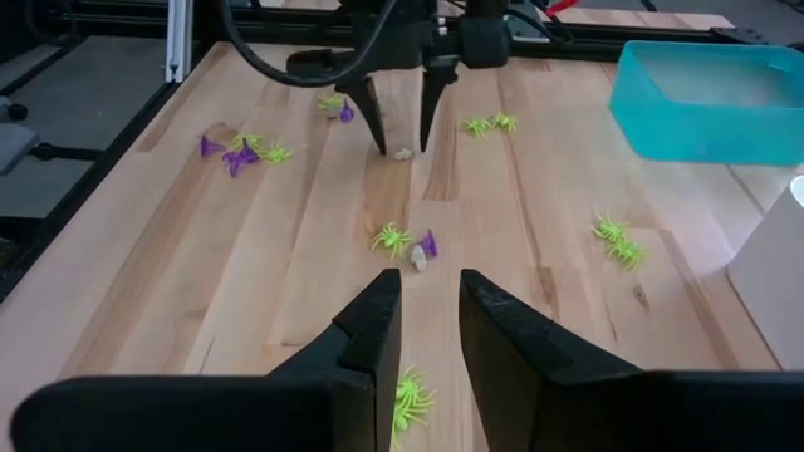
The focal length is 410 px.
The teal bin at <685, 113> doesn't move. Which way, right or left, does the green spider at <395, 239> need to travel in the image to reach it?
right
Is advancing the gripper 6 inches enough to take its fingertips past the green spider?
No.
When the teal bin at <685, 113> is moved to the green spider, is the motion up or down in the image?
down
